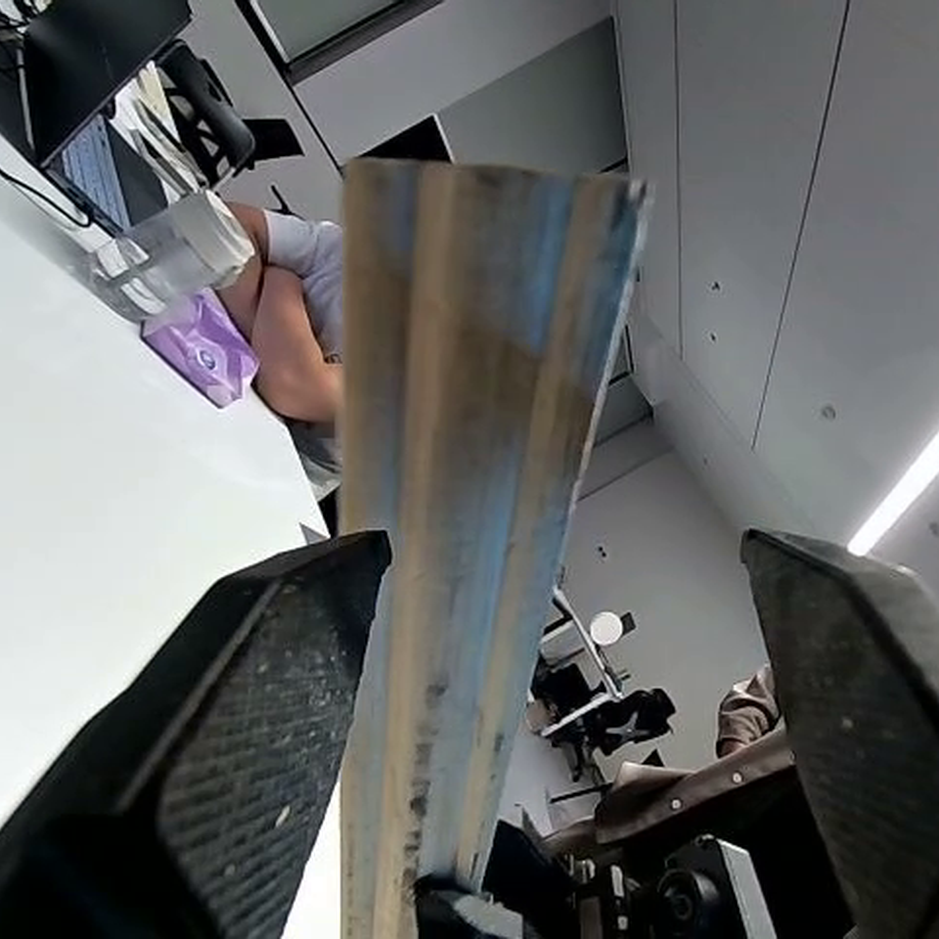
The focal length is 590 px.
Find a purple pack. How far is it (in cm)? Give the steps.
Position in the image: (198, 337)
Edges: (176, 370), (236, 330)
Apparent size = sqrt((236 - 176)^2 + (370 - 330)^2) = 72 px
True size ≈ 8.8 cm
Distance from the camera = focal length * true size / apparent size = 590 * 8.8 / 72 = 72.1 cm
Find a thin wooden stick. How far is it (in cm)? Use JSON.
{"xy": [488, 274], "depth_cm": 8.0}
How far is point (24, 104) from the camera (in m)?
0.680
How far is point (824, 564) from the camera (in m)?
0.073
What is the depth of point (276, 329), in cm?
92.1
